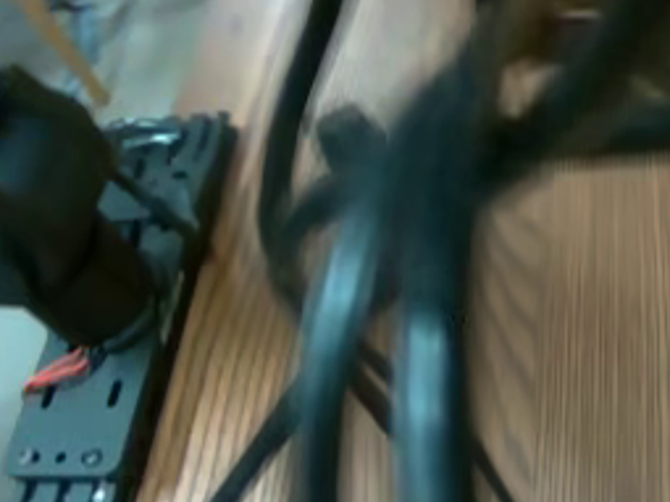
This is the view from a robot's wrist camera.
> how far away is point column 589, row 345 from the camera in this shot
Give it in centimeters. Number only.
41.0
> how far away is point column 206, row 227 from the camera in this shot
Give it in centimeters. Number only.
52.5
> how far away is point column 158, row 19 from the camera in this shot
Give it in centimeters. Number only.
211.6
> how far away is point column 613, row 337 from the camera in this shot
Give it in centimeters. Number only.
40.9
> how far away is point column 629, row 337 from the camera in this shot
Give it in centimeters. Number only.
40.6
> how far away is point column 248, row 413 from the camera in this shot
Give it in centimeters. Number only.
45.6
